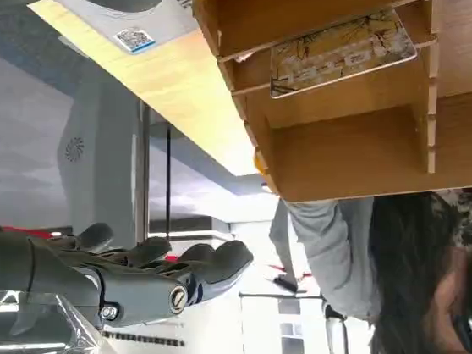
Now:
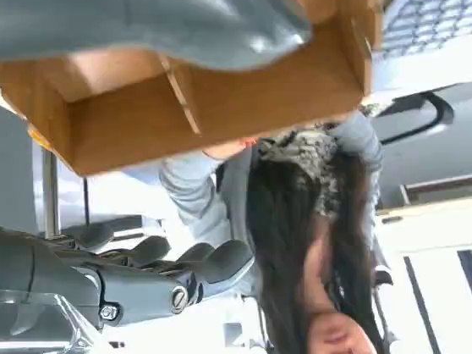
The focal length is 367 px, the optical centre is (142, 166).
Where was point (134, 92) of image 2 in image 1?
[349, 125]
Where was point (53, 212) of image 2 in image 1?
[144, 209]
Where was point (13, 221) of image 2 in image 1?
[113, 215]
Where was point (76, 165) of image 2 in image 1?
[282, 191]
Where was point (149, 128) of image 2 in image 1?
[368, 162]
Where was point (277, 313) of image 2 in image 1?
[400, 344]
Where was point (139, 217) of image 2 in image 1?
[209, 218]
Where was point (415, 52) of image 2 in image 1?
out of view
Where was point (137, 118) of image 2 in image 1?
[353, 150]
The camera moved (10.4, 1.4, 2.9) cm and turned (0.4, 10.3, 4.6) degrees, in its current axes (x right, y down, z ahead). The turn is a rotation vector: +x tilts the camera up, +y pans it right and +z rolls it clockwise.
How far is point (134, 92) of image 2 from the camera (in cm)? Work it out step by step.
In image 1: (349, 125)
Lens distortion: small
Without the rotation = (349, 125) rotated by (-0.4, -10.3, -4.6) degrees = (266, 118)
Shift in x = 266 - 134 = 132 px
Pixels from centre = 266 - 142 = 124 px
Depth = (focal length * move right - pixels from centre * move ahead) / shift = (367 * 10.4 - 124 * 2.9) / 132 = (3816.8 - 359.6) / 132 = 3457.2 / 132 = 26.2 cm
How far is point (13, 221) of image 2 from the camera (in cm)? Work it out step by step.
In image 1: (113, 215)
Lens distortion: small
Without the rotation = (113, 215) rotated by (-0.4, -10.3, -4.6) degrees = (49, 224)
Shift in x = 49 - 13 = 36 px
Pixels from centre = 49 - 142 = -93 px
Depth = (focal length * move right - pixels from centre * move ahead) / shift = (367 * 10.4 - (-93) * 2.9) / 36 = (3816.8 - (-269.7)) / 36 = 4086.5 / 36 = 113.5 cm
